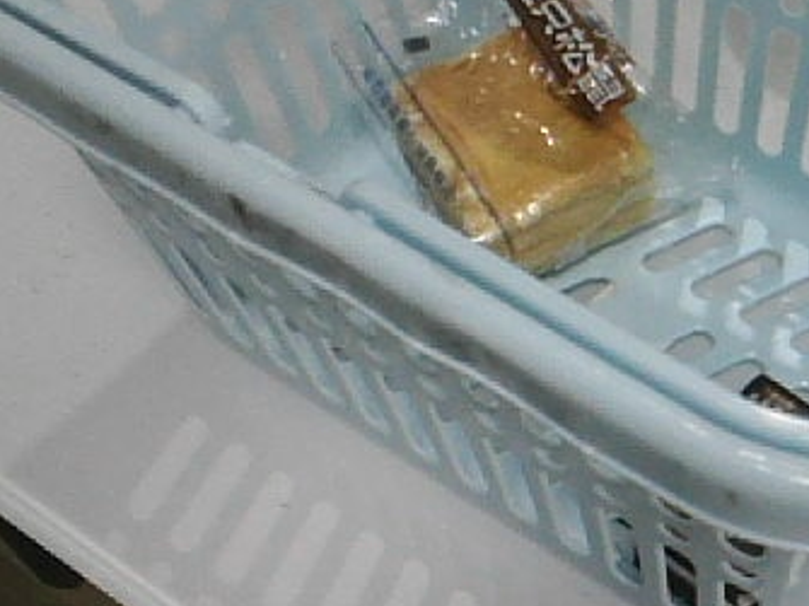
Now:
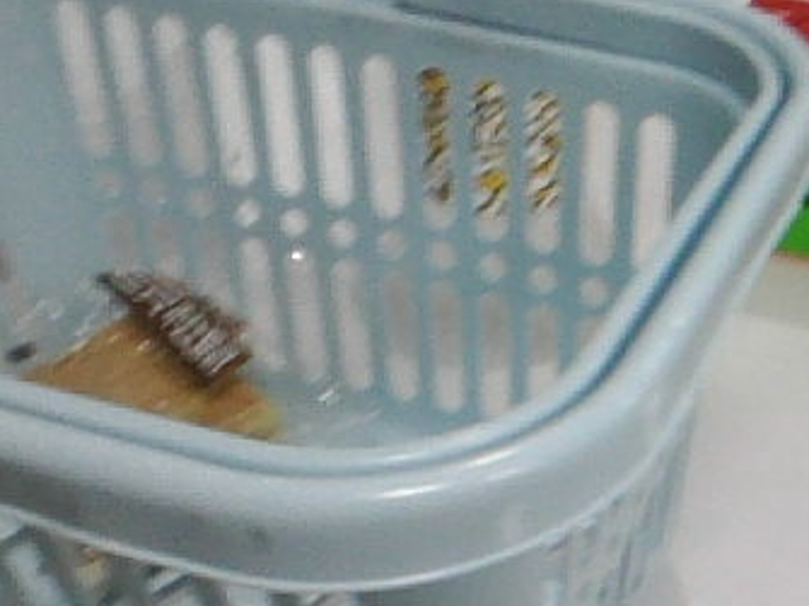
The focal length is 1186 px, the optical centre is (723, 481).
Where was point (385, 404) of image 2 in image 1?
[748, 154]
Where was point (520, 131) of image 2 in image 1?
out of view
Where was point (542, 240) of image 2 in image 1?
out of view
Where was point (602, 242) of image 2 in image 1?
out of view
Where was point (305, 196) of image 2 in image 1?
out of view
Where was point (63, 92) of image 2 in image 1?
out of view
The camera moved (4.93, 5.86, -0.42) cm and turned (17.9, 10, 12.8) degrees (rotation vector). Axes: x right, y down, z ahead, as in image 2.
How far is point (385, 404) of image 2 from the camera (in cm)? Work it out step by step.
Same point in image 1: (748, 154)
Lens distortion: small
Without the rotation = (748, 154) rotated by (-17.9, -10, -12.8) degrees = (511, 554)
Shift in y = 554 − 404 = 150 px
Pixels from centre = 554 − 481 = 73 px
Depth = (focal length × move down − pixels from centre × move ahead) / shift = (1186 × 5.86 − 73 × (-0.42)) / 150 = (6949.96 − (-30.66)) / 150 = 6980.62 / 150 = 46.5 cm
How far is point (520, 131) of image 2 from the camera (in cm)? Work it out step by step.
Same point in image 1: out of view, so can't triangulate
Depth ≈ 37.5 cm
